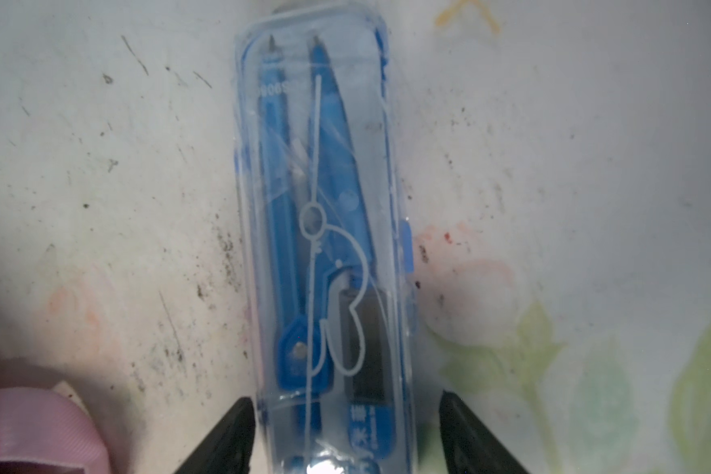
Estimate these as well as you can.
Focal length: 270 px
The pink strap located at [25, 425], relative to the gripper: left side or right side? Hmm, left.
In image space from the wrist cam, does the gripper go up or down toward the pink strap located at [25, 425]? Down, in the image.
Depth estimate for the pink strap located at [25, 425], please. Depth: 103 millimeters.
